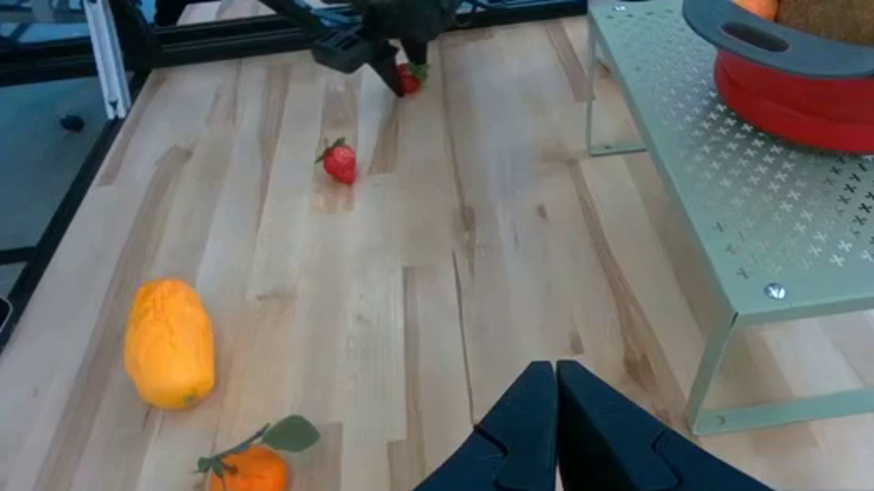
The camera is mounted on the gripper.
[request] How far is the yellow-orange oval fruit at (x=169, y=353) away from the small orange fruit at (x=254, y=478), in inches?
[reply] 4.5 in
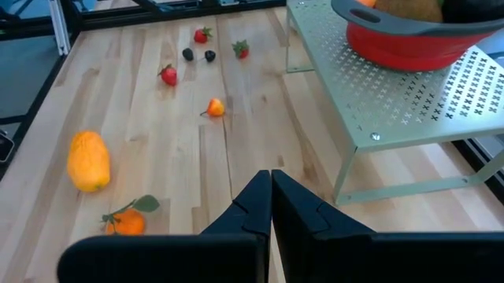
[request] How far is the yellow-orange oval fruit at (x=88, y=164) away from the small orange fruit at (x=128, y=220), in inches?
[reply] 4.4 in
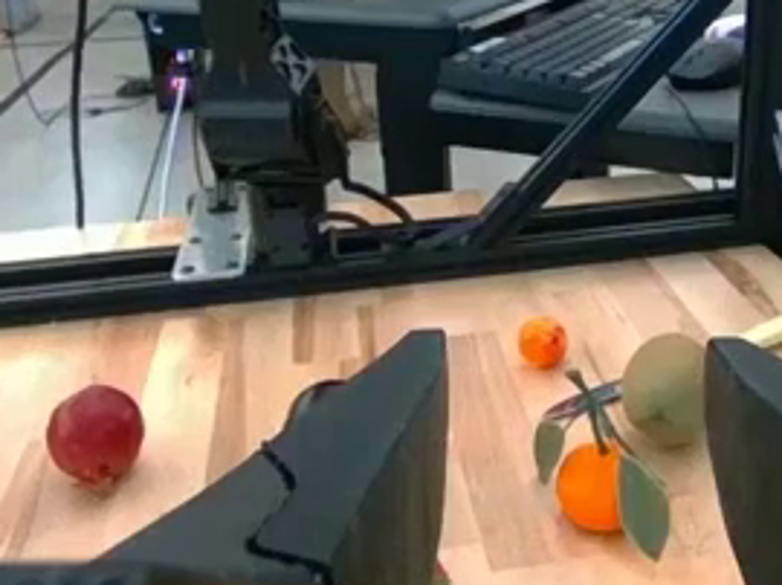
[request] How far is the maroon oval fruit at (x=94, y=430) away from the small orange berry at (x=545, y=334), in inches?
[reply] 10.1 in
